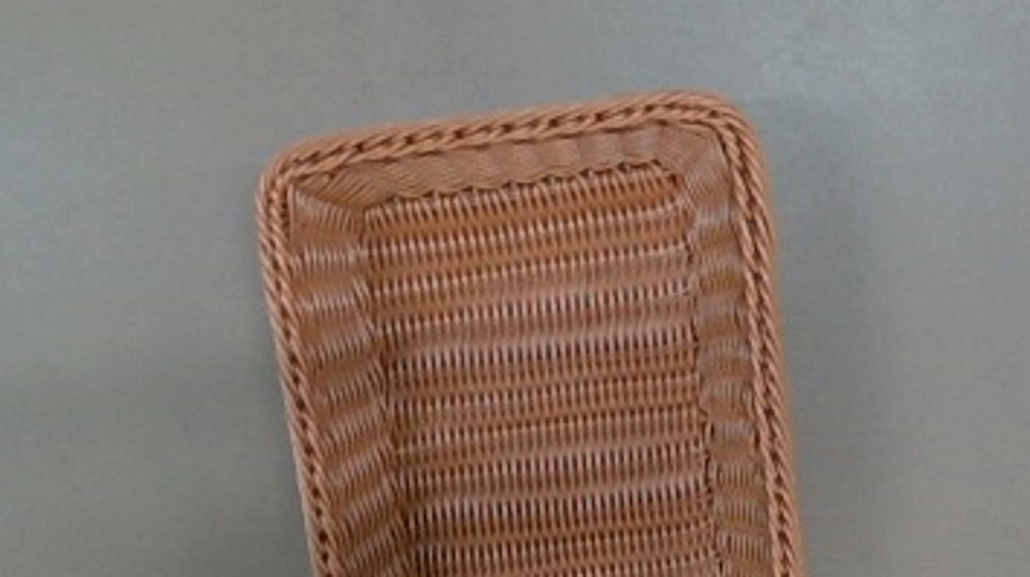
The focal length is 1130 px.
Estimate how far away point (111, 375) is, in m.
0.62
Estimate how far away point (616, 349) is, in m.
0.60
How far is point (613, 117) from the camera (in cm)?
53.0
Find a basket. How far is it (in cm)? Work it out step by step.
Position in the image: (523, 308)
Opposite edges: (299, 476), (783, 418)
Span in the image = sqrt((783 - 299)^2 + (476 - 418)^2) = 487 px
Actual span ≈ 24.2 cm
Distance from the camera = focal length * actual span / span in the image = 1130 * 24.2 / 487 = 56.2 cm
